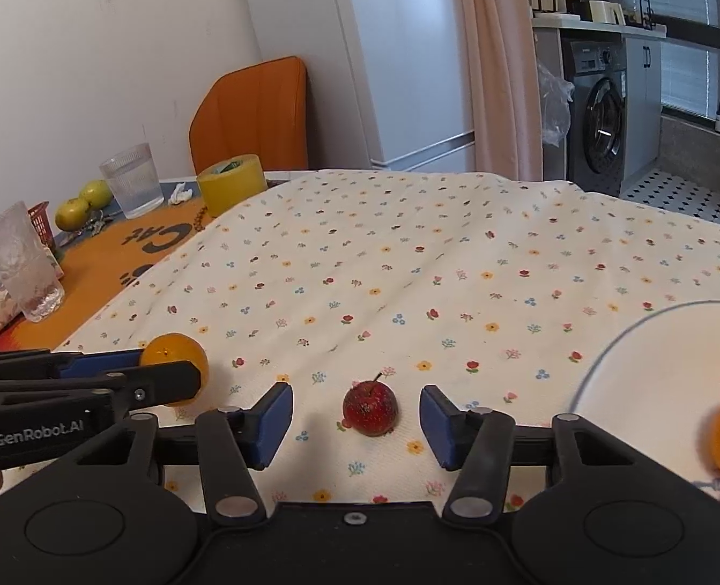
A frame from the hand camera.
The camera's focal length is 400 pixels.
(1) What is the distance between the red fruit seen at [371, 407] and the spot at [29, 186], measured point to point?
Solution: Roughly 1257 millimetres.
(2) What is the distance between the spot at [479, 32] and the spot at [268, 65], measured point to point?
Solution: Roughly 584 millimetres.
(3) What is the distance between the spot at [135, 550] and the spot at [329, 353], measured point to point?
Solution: Roughly 188 millimetres.
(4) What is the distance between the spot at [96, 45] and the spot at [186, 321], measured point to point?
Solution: Roughly 1123 millimetres.
